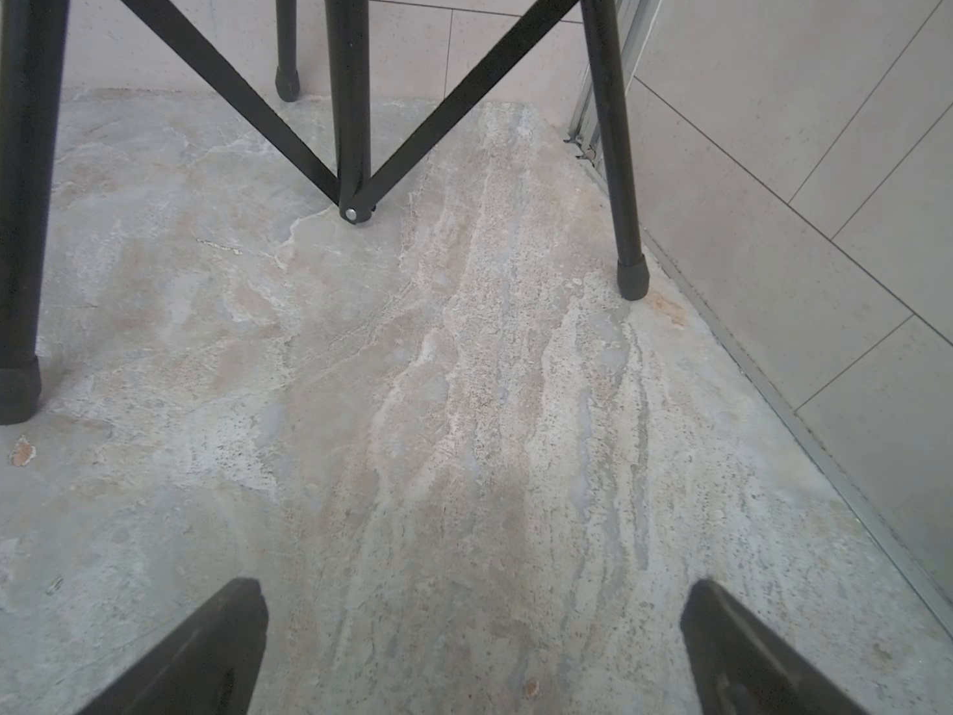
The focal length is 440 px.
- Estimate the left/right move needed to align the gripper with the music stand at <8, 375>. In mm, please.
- 169 mm left.
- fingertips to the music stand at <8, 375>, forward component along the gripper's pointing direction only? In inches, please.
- Still 2.9 in.
